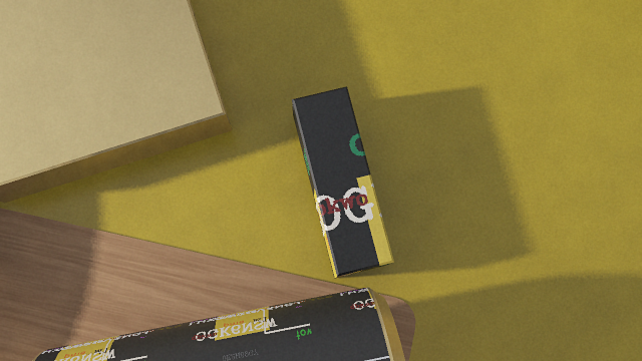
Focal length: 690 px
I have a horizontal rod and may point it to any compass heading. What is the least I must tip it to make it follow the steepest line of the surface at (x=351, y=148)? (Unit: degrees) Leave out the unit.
0
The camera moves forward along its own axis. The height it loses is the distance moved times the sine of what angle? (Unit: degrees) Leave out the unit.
80
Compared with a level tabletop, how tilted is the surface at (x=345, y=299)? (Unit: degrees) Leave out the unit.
70
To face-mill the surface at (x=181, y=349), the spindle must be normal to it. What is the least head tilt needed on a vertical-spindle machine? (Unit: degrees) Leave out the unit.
50
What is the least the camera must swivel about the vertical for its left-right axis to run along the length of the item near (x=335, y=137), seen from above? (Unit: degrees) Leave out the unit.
76
